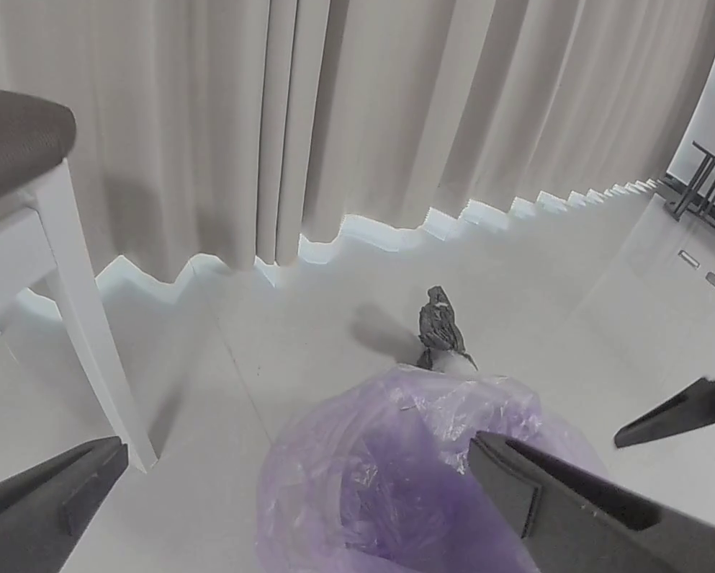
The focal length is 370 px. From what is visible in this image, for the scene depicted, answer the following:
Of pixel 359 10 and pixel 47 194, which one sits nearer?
pixel 47 194

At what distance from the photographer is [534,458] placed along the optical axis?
0.08m

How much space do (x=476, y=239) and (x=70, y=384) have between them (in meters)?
1.02

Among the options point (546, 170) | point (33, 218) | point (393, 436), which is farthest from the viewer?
point (546, 170)

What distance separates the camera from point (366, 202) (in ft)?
2.94

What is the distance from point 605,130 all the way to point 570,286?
769 mm

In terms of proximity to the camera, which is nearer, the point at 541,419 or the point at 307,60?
the point at 541,419

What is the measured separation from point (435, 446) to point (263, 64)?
51.8 centimetres

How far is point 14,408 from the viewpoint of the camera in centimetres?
38.9

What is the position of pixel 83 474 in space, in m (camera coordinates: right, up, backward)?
(-0.061, -0.045, -0.066)

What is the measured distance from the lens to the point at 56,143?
0.13 m

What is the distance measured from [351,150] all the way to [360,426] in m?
0.55

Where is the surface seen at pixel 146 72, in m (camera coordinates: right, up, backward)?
(-0.262, 0.275, -0.379)

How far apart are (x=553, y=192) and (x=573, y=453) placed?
4.347 ft

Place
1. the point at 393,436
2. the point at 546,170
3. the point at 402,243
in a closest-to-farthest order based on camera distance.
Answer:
the point at 393,436 → the point at 402,243 → the point at 546,170

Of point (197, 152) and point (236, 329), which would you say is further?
point (236, 329)

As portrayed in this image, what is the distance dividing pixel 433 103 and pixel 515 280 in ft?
1.59

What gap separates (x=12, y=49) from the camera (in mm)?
265

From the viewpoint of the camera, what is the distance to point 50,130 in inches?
5.17

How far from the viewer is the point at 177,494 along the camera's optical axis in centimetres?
39.9

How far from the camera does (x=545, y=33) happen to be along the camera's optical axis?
0.81 meters

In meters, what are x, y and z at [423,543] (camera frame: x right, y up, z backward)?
(0.083, -0.287, -0.376)

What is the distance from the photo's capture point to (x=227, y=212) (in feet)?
2.01
